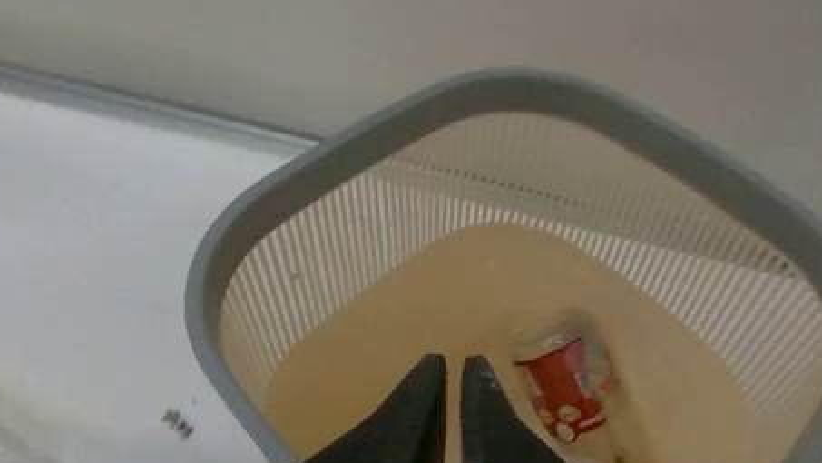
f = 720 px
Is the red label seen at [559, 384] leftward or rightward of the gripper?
Right.
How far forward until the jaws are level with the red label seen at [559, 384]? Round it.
Roughly 6 inches.
